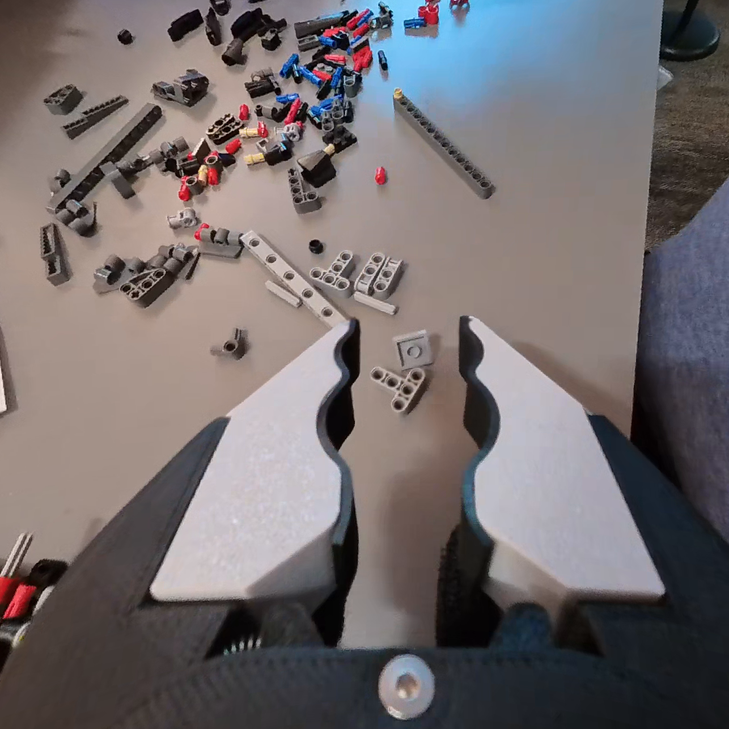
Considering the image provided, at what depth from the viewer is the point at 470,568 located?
2.94 inches

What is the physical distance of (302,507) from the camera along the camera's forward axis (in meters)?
0.075

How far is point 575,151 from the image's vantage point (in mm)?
261

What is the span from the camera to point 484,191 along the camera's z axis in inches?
9.79

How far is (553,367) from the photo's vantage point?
0.203 metres

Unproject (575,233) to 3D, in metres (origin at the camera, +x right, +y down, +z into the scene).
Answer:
(0.114, -0.070, 0.235)

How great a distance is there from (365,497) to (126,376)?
0.137 meters

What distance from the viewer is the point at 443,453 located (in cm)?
19.4

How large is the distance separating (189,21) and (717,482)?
46.2 cm

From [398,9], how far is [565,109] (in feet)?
0.554

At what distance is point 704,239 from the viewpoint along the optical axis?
0.195 metres

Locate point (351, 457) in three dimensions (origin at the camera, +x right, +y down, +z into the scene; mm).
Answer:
(-5, 41, 201)

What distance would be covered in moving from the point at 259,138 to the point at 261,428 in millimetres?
275

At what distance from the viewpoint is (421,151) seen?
11.05 inches

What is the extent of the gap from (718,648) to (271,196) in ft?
0.937

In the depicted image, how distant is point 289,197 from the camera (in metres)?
0.280

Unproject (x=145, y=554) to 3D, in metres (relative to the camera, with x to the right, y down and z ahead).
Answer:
(-0.032, 0.028, 0.070)

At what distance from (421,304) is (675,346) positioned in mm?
118
